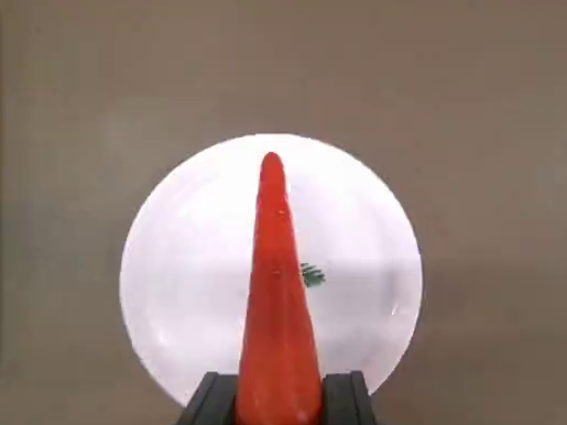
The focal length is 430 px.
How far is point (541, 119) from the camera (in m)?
0.290
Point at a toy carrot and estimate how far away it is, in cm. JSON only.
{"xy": [277, 403], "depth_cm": 11.6}
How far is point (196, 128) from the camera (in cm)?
26.9
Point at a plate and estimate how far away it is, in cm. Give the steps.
Location: (187, 253)
Edge pixels: (120, 276), (420, 256)
Apparent size = sqrt((420 - 120)^2 + (276 - 256)^2) = 301 px
True size ≈ 18.4 cm
Distance = focal length * true size / apparent size = 430 * 18.4 / 301 = 26.3 cm
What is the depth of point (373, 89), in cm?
27.8
